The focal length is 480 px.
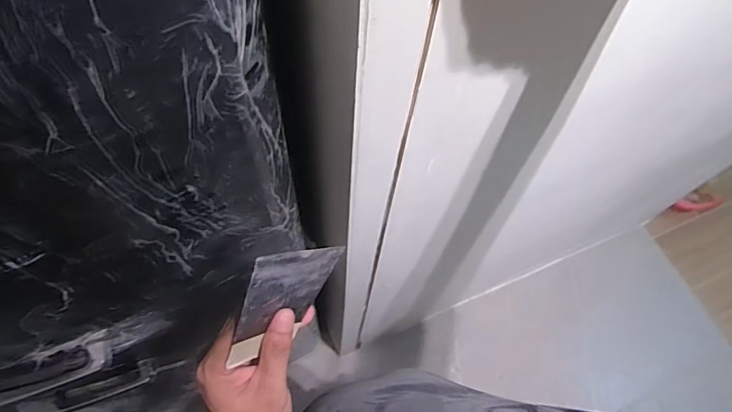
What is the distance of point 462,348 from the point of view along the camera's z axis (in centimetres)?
162.0

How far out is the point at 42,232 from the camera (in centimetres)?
37.9

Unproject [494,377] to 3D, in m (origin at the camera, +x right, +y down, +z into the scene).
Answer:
(0.421, 0.569, 1.612)

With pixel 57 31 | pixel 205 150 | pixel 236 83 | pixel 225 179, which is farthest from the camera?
pixel 225 179

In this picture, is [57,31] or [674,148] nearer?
[57,31]

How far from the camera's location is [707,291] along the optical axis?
1.838 meters

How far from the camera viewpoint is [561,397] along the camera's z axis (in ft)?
5.342

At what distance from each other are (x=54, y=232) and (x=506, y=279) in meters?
1.569

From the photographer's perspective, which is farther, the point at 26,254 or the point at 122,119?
the point at 26,254

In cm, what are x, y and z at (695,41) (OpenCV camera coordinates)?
(87.8, -44.0, 137.0)

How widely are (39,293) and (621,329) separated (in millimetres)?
1761

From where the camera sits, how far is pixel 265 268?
330 mm

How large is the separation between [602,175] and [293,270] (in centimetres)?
166.4

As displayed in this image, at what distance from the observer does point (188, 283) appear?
1.940ft

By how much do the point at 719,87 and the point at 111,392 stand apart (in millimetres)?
1651

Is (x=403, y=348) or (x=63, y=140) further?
(x=403, y=348)

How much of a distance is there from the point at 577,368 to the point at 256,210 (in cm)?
151.4

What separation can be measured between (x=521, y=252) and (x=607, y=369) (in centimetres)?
46.9

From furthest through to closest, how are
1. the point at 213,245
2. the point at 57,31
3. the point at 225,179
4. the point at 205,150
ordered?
the point at 213,245, the point at 225,179, the point at 205,150, the point at 57,31

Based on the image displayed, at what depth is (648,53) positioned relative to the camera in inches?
57.79

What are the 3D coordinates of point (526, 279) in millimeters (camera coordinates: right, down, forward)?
(571, 263, 1764)

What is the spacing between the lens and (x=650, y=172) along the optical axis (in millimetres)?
1683

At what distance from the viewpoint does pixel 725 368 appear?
1.606 m
